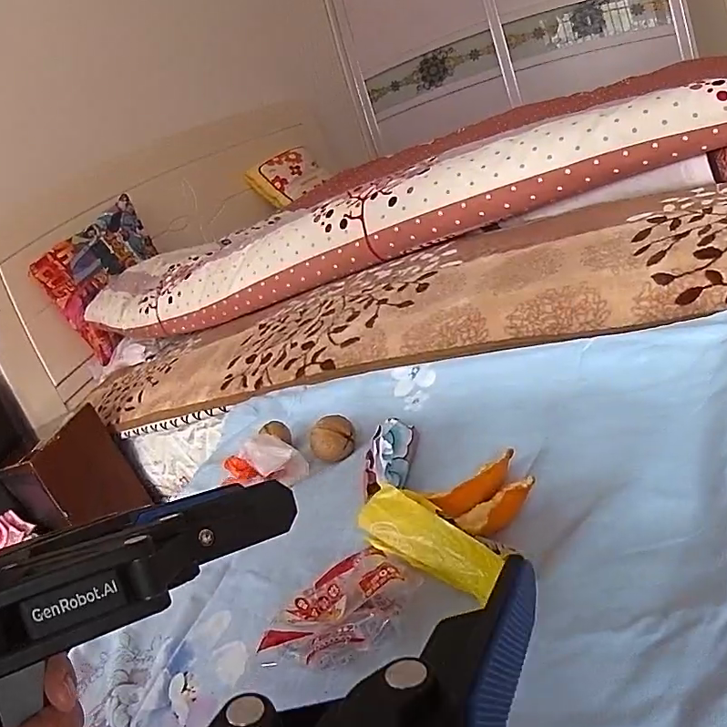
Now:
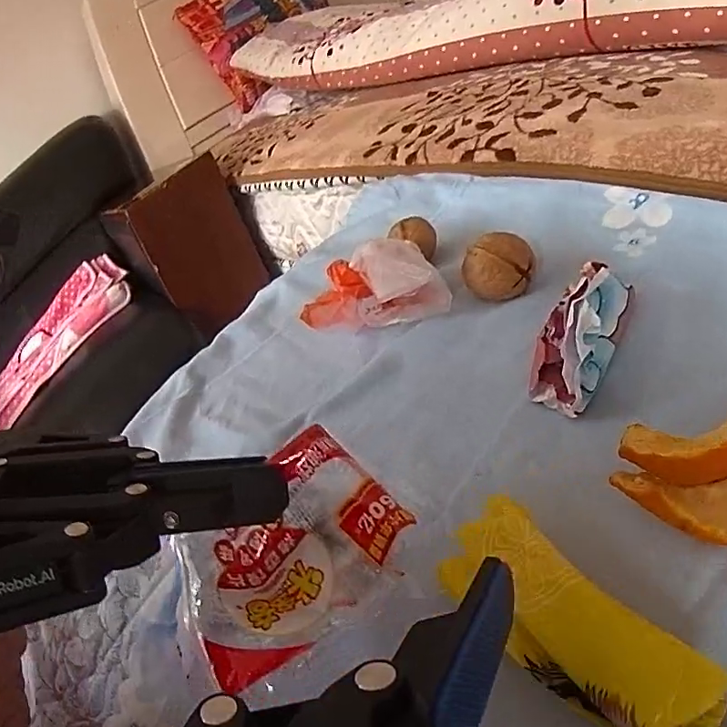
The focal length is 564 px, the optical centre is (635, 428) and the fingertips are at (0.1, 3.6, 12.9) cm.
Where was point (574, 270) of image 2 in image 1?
[380, 429]
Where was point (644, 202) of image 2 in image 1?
[417, 372]
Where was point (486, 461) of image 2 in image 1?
[346, 546]
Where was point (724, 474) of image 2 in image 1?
[471, 505]
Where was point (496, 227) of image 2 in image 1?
[325, 414]
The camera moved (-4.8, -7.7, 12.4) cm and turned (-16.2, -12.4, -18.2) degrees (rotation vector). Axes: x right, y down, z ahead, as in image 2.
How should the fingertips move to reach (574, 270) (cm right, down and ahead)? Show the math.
Same point in image 1: (380, 429)
Lens distortion: noticeable, but triangulation still works here
With the camera's turn undone = (380, 429) rotated by (16.2, 12.4, 18.2) degrees = (542, 212)
Parallax in y = 212 − 270 = -58 px
Pixels from centre = 212 − 428 = -216 px
Depth = (focal length × move down − pixels from centre × move ahead) / parallax = (564 × (-7.7) − (-216) × 12.4) / (-58) = (-4342.8 − (-2678.4)) / (-58) = -1664.4 / (-58) = 28.7 cm
Right of the camera ≈ -3.2 cm
Down from the camera ≈ -8.3 cm
From the fingertips = (right, down, depth) − fingertips = (-3.2, -8.3, 28.7) − (0.1, 3.6, 12.9) = (-3.3, -11.9, 15.8) cm
If I closed now, would that point be between the fingertips? no
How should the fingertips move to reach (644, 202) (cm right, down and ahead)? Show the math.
Same point in image 1: (417, 372)
Lens distortion: too large to triangulate
Depth ≈ 29.7 cm
Right of the camera ≈ 0.5 cm
Down from the camera ≈ -12.6 cm
From the fingertips = (right, down, depth) − fingertips = (0.5, -12.6, 29.7) − (0.1, 3.6, 12.9) = (0.4, -16.2, 16.8) cm
If I closed now, would that point be between the fingertips? no
